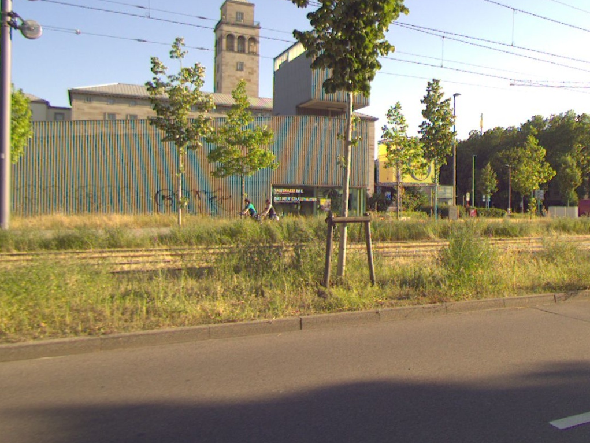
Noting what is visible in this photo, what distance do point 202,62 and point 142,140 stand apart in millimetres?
20736

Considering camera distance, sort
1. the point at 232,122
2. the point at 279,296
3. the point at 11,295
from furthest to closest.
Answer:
the point at 232,122 > the point at 279,296 > the point at 11,295

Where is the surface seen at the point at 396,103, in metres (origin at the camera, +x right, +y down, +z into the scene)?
(7.05, -7.81, 38.55)

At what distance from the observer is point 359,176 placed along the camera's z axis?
4255 cm

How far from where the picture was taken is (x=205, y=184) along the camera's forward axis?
38.9 meters

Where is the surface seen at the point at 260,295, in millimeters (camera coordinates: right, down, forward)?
(-418, 895, 7320)

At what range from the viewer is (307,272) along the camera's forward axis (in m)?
8.30

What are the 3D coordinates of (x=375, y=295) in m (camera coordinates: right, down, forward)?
(1.05, 0.92, 7.35)

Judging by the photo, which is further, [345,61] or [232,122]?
[232,122]

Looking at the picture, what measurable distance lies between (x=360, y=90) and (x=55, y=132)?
105 feet

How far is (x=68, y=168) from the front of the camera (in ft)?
118

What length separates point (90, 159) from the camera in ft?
120

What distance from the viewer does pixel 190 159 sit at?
38.5m

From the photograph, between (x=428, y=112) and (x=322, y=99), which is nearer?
(x=428, y=112)

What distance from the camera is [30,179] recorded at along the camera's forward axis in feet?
116

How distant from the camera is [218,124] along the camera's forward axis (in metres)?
39.0

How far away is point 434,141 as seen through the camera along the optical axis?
866 inches

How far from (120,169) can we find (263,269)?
29455mm

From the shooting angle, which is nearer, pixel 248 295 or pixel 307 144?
pixel 248 295

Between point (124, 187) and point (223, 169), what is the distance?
23.8 ft

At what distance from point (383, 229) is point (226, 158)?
50.9ft

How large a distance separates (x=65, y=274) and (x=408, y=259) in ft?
19.3

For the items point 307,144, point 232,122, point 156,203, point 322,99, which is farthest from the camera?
point 322,99
